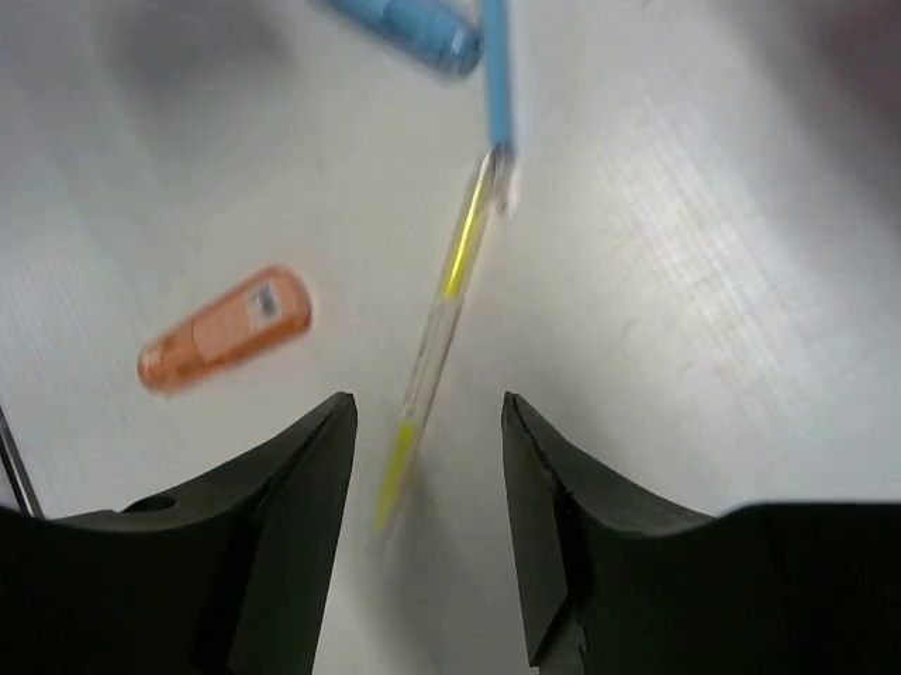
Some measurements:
The off-center distance of the thin yellow highlighter seen at (468,238) from the gripper centerline is 1.2 cm right.
The hand is nearer to either the orange pen seen at (268,310) or the blue pen seen at (427,28), and that one is the orange pen.
To be level with the thin yellow highlighter seen at (468,238), the gripper must still advance 7.8 cm.
